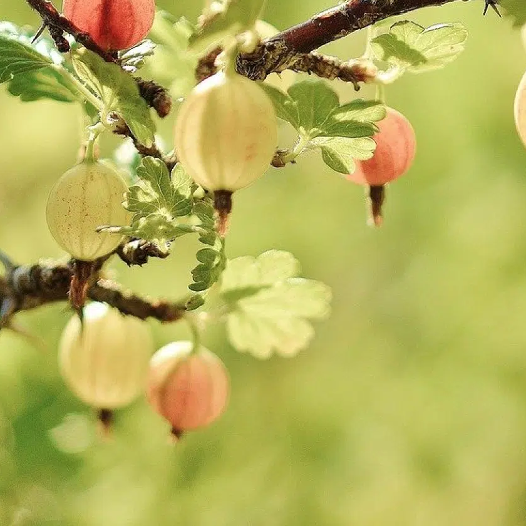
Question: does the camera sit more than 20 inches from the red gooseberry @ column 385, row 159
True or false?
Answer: False

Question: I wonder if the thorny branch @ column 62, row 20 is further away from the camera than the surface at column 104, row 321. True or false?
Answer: False

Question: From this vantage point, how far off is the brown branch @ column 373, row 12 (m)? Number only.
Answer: 0.220

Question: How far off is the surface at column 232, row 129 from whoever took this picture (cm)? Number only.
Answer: 19.9

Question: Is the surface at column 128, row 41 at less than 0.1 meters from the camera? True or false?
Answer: False

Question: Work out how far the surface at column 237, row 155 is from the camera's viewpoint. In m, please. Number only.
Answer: 0.201

